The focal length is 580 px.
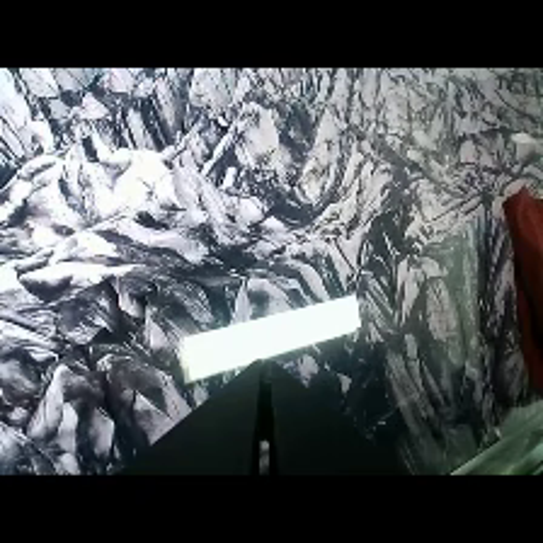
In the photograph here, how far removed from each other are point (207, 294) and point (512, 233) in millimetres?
564

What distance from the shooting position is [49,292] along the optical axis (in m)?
0.418

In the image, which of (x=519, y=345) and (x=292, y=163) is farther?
(x=519, y=345)

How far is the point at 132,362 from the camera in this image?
0.457 metres

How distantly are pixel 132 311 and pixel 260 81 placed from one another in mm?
267

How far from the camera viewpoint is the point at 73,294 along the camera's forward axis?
430mm

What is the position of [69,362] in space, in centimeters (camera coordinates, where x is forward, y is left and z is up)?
(42.4, 13.5, -5.9)

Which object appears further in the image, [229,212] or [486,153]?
[486,153]

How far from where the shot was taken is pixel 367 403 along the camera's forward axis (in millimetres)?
632

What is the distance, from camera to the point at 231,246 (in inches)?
20.76

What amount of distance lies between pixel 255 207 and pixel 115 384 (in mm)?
211

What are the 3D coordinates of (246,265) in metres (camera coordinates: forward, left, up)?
(0.536, 0.007, 0.015)

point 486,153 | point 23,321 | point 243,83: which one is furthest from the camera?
point 486,153

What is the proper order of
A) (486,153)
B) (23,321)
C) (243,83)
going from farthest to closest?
(486,153) > (243,83) > (23,321)

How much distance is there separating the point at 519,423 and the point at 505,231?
28.0cm

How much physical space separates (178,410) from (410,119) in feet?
1.530

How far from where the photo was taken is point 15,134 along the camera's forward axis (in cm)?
41.4

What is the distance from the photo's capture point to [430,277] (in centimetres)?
72.4

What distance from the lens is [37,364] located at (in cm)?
41.0

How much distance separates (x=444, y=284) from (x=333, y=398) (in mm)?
247

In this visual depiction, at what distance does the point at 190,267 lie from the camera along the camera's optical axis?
0.497m

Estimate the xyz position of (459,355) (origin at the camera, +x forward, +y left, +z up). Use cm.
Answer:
(75.4, -26.6, -9.6)
